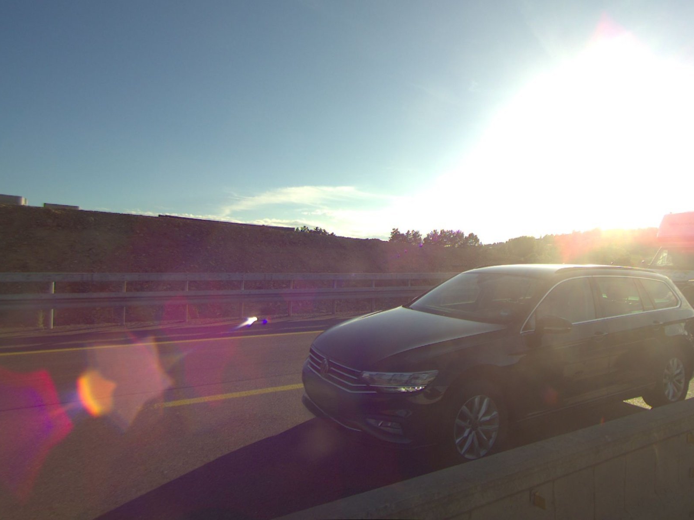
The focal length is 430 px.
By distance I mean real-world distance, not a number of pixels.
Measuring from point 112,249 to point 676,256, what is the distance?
67.0ft

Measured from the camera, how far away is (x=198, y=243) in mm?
18246

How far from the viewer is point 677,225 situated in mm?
13821

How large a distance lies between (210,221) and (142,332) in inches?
475

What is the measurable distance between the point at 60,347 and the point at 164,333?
171 cm

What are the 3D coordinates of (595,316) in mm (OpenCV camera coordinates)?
(2222, 488, 3682)

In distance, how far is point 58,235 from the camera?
16.2 metres

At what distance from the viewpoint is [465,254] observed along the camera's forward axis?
997 inches

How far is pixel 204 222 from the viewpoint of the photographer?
65.4 feet

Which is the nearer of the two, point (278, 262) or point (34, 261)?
point (34, 261)

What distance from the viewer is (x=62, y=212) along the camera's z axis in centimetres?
1746

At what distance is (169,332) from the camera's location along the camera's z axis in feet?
29.0

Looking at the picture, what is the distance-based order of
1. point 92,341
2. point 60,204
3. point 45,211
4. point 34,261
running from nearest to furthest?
1. point 92,341
2. point 34,261
3. point 45,211
4. point 60,204

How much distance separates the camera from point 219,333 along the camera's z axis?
8596mm

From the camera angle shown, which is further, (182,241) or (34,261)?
(182,241)

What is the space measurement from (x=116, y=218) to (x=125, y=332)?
11.1m

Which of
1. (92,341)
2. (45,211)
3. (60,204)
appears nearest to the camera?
(92,341)

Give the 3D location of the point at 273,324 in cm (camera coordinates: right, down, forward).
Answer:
(-166, 142, 988)

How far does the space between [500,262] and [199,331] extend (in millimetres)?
20661

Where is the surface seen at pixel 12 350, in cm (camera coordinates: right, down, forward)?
(-520, 136, 697)

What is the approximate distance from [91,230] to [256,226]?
675 centimetres

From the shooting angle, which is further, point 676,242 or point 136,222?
point 136,222

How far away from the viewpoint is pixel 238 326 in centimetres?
946
